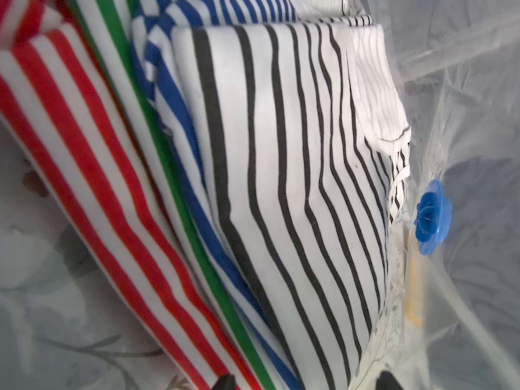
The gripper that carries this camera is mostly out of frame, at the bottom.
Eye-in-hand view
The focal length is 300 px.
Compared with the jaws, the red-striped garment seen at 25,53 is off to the left.
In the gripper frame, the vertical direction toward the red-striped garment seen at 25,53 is up.
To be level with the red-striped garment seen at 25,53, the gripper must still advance 2.1 centimetres.
